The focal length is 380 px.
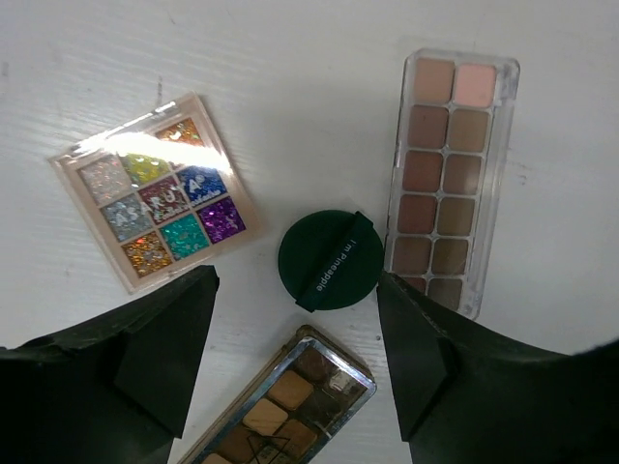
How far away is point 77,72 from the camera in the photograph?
165 mm

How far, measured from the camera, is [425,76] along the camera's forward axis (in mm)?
178

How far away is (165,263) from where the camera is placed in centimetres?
18.3

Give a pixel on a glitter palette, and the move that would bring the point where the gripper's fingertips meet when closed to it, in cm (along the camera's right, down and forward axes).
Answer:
(155,203), offset (-6.6, -3.2, 2.7)

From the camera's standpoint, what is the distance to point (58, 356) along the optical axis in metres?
0.060

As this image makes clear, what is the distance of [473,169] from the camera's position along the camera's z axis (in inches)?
7.43

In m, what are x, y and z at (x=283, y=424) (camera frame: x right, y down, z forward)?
(-0.014, 0.102, 0.204)

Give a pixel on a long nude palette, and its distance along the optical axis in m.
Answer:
[450, 179], 0.188 m

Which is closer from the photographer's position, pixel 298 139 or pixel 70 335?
pixel 70 335

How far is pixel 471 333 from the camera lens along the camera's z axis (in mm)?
84

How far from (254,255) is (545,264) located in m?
0.159

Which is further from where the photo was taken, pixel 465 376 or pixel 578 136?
pixel 578 136

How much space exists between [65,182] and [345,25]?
0.482 ft

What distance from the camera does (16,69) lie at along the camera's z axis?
6.38 inches

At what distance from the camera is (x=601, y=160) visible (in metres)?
0.199

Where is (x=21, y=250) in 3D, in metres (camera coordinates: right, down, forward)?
(-0.136, 0.007, 0.177)

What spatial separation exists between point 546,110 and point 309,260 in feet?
0.466

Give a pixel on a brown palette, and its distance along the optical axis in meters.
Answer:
[285,401], 0.202 meters

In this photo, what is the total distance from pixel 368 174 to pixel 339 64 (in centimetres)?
5.3

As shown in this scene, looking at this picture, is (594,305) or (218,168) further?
(594,305)
